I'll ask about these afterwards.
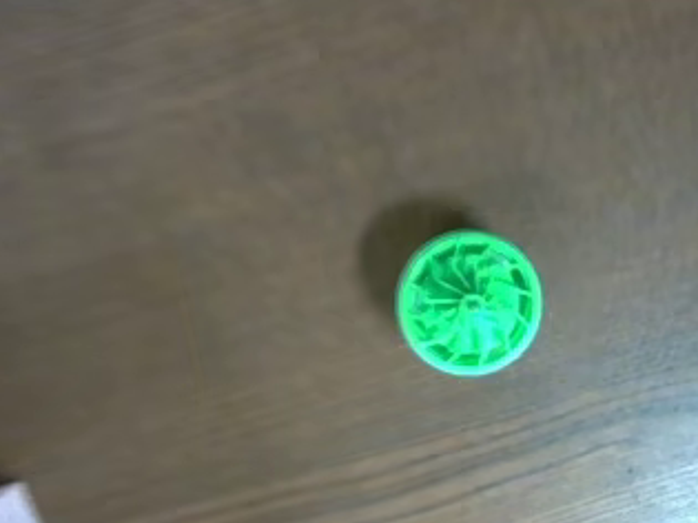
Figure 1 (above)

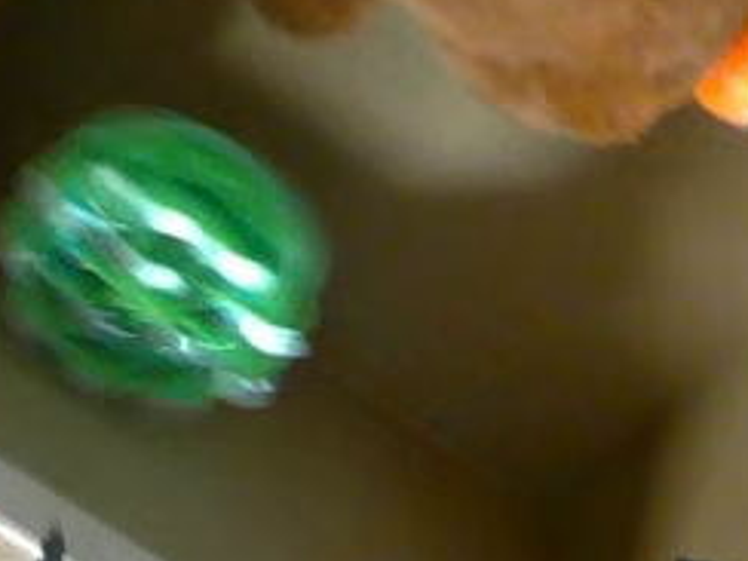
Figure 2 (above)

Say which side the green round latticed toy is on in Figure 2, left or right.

Left

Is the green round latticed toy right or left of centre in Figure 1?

Right

